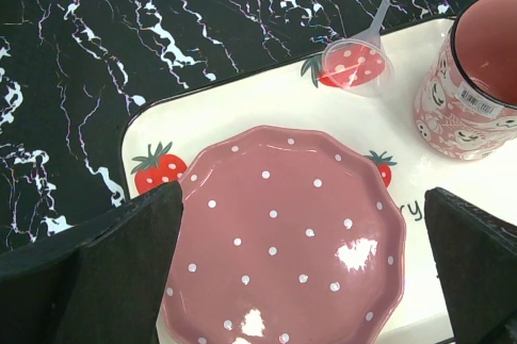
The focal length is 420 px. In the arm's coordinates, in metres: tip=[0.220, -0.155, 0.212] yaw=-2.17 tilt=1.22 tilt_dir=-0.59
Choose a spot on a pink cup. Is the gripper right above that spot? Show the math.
Pink cup: at (512, 63)
Where the gripper would land: (313, 248)
Gap right in the picture ≈ 0.152 m
Gap up in the picture ≈ 0.133 m
Picture right, in the arm's axes = (cos(yaw), sin(yaw)) = (cos(-2.17), sin(-2.17)) = (-0.564, -0.826)
Picture up, in the arm's axes = (-sin(yaw), cos(yaw)) = (0.826, -0.564)
Move = gap right × picture right + gap up × picture up = 0.152 × (-0.564, -0.826) + 0.133 × (0.826, -0.564) = (0.024, -0.201) m
Goal = tip + move = (0.220, -0.155) + (0.024, -0.201) = (0.244, -0.356) m
Distance to move = √(0.024² + (-0.201)²) = 0.202 m
Lined up (within 0.02 m)? 0.202 ≥ 0.02, so no
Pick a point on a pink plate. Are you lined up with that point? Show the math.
Pink plate: at (286, 280)
Where the gripper would land: (313, 248)
Gap right in the picture ≈ -0.021 m
Gap up in the picture ≈ -0.024 m
Picture right, in the arm's axes = (cos(yaw), sin(yaw)) = (cos(-2.17), sin(-2.17)) = (-0.564, -0.826)
Picture up, in the arm's axes = (-sin(yaw), cos(yaw)) = (0.826, -0.564)
Move = gap right × picture right + gap up × picture up = -0.021 × (-0.564, -0.826) + (-0.024) × (0.826, -0.564) = (-0.008, 0.031) m
Goal = tip + move = (0.220, -0.155) + (-0.008, 0.031) = (0.212, -0.124) m
Distance to move = √((-0.008)² + 0.031²) = 0.032 m
Lined up (within 0.02 m)? 0.032 ≥ 0.02, so no
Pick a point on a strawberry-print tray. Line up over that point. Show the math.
Strawberry-print tray: at (516, 184)
Where the gripper would land: (313, 248)
Gap right in the picture ≈ 0.171 m
Gap up in the picture ≈ 0.054 m
Picture right, in the arm's axes = (cos(yaw), sin(yaw)) = (cos(-2.17), sin(-2.17)) = (-0.564, -0.826)
Picture up, in the arm's axes = (-sin(yaw), cos(yaw)) = (0.826, -0.564)
Move = gap right × picture right + gap up × picture up = 0.171 × (-0.564, -0.826) + 0.054 × (0.826, -0.564) = (-0.052, -0.172) m
Goal = tip + move = (0.220, -0.155) + (-0.052, -0.172) = (0.168, -0.327) m
Distance to move = √((-0.052)² + (-0.172)²) = 0.180 m
Lined up to begin with (within 0.02 m)? 0.180 ≥ 0.02, so no
